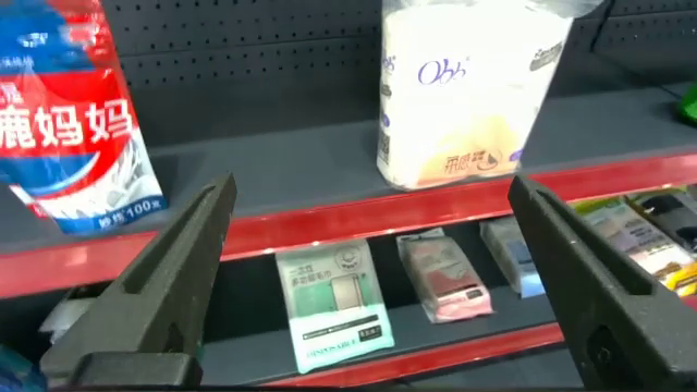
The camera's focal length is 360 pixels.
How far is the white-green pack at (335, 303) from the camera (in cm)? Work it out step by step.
Actual span ~ 16.2 cm
Endpoints: (287, 314), (380, 293)
Apparent span = sqrt((380 - 287)**2 + (314 - 293)**2) = 95 px
Distance = focal length * actual span / apparent span = 360 * 16.2 / 95 = 61.4 cm
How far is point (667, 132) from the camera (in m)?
0.42
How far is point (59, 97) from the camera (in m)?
0.26
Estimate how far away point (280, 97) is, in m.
0.49
